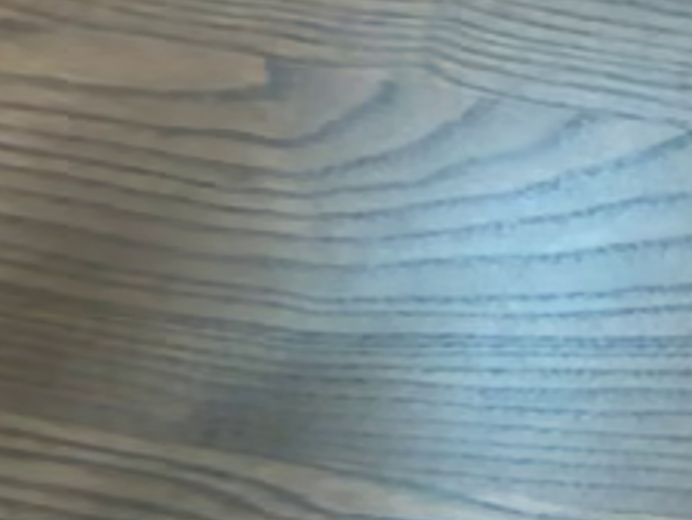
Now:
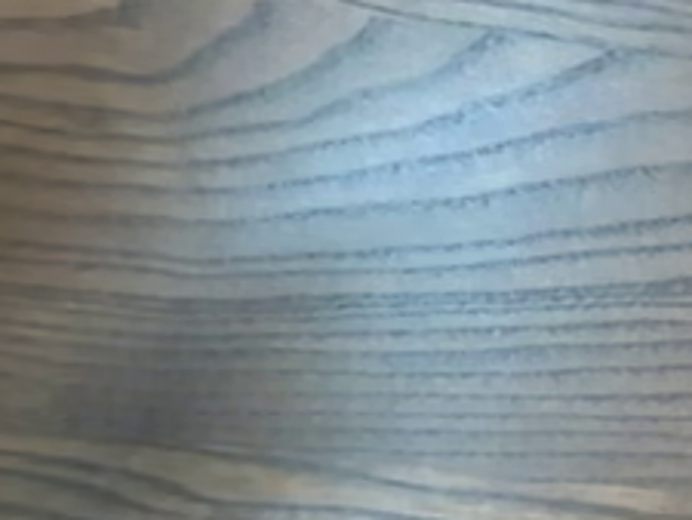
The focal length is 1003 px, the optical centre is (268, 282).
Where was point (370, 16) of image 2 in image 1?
[479, 97]
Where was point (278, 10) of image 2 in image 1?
[401, 90]
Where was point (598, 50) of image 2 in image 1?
[680, 130]
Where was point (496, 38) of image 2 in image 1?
[589, 117]
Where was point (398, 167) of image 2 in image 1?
[500, 225]
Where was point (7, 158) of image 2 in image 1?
[168, 206]
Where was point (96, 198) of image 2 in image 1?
[240, 242]
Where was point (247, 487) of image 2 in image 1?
[358, 501]
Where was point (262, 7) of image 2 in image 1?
[388, 87]
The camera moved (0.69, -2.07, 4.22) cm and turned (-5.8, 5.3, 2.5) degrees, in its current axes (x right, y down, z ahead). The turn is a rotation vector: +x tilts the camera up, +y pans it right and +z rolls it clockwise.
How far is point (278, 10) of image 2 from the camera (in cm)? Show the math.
Same point in image 1: (401, 90)
Lens distortion: small
Corrected for the turn = (401, 90) rotated by (5.8, -5.3, -2.5) degrees = (299, -20)
Disparity in y = -20 − 10 = -30 px
Pixels from centre = -20 − 282 = -302 px
Depth = (focal length × move down − pixels from centre × move ahead) ÷ disparity = (1003 × (-2.07) − (-302) × 4.22) ÷ (-30) = (-2076.21 − (-1274.44)) ÷ (-30) = -801.77 ÷ (-30) = 26.7 cm
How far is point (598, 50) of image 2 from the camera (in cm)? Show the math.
Same point in image 1: (680, 130)
Lens distortion: small
Corrected for the turn = (680, 130) rotated by (5.8, -5.3, -2.5) degrees = (574, 15)
Disparity in y = 15 − 50 = -35 px
Pixels from centre = 15 − 282 = -267 px
Depth = (focal length × move down − pixels from centre × move ahead) ÷ disparity = (1003 × (-2.07) − (-267) × 4.22) ÷ (-35) = (-2076.21 − (-1126.74)) ÷ (-35) = -949.47 ÷ (-35) = 27.1 cm
